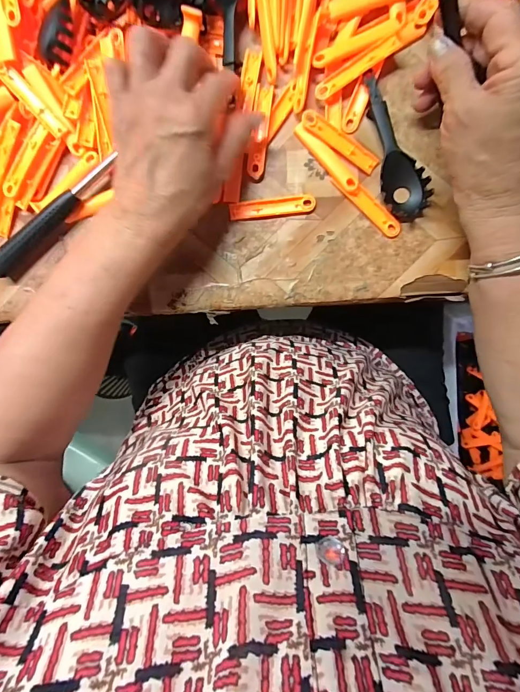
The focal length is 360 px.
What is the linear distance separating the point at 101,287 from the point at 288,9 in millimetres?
272

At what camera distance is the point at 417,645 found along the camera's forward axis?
15.6 centimetres

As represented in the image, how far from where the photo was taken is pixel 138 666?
0.149 m

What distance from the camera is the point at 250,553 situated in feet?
0.590

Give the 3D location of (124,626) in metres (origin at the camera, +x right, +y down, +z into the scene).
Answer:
(-0.058, 0.120, 0.159)

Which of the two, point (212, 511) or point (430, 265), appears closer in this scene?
point (212, 511)

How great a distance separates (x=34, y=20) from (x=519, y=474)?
21.21 inches

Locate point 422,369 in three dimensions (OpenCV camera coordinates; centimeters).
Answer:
(23.8, 3.3, 52.8)

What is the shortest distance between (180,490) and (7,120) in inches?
13.34

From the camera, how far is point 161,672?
0.146 m

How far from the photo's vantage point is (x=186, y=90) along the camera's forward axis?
23.9 cm

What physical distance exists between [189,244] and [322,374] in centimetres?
17.2

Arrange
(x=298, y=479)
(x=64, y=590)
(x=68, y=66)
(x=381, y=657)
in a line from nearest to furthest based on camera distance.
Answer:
(x=381, y=657)
(x=64, y=590)
(x=298, y=479)
(x=68, y=66)

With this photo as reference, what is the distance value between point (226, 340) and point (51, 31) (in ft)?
1.051

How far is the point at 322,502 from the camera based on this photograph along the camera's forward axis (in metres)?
0.203

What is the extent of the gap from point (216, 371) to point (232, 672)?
0.743 ft

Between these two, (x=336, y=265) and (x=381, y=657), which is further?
(x=336, y=265)

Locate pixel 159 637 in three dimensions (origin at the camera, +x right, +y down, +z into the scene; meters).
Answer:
(-0.042, 0.121, 0.155)

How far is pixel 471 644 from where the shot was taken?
0.153 m

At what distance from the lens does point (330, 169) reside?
0.307 meters

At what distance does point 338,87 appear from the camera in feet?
0.960

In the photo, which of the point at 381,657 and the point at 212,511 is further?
the point at 212,511

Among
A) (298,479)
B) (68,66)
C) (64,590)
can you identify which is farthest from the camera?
(68,66)
